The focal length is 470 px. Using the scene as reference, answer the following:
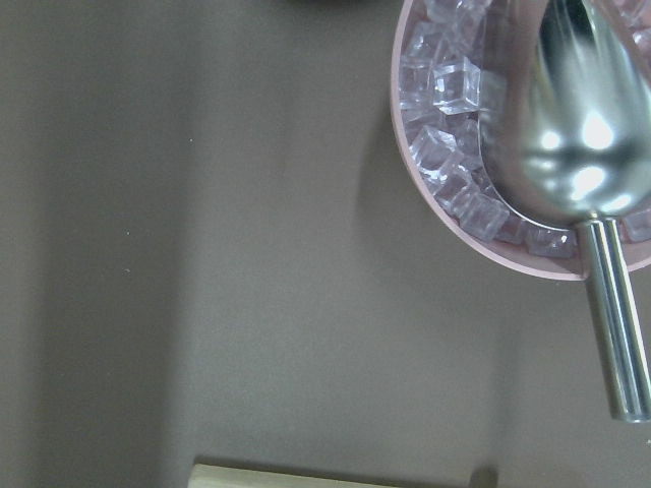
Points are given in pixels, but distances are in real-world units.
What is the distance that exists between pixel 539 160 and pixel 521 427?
8.86 inches

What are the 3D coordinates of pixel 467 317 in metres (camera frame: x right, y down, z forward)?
(0.103, 0.055, 0.344)

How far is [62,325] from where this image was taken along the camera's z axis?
1.051 ft

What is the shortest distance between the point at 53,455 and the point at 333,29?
1.158ft

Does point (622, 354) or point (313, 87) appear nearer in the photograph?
point (622, 354)

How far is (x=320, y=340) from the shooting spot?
1.105 feet

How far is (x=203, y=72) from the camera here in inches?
12.07

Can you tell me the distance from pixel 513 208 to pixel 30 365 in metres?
0.328

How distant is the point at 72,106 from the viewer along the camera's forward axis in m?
0.303

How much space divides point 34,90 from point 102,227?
0.095 meters

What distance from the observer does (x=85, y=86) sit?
0.302 meters

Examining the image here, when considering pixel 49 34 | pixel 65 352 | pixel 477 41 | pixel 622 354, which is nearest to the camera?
pixel 622 354

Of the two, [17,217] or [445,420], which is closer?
[17,217]

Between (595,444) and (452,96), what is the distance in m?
0.296

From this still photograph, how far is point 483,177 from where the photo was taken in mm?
258

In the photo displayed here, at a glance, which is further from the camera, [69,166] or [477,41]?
[69,166]

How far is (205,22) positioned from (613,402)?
0.315 m

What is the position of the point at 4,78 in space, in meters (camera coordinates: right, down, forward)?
(-0.205, -0.104, 0.297)

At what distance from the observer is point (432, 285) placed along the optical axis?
1.110 feet

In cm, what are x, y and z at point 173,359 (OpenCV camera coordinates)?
(-10.7, 8.2, 33.0)

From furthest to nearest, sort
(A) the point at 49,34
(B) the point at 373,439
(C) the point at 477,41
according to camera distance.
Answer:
(B) the point at 373,439
(A) the point at 49,34
(C) the point at 477,41

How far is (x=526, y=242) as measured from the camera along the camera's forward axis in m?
0.272

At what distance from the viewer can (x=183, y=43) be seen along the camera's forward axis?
303 millimetres
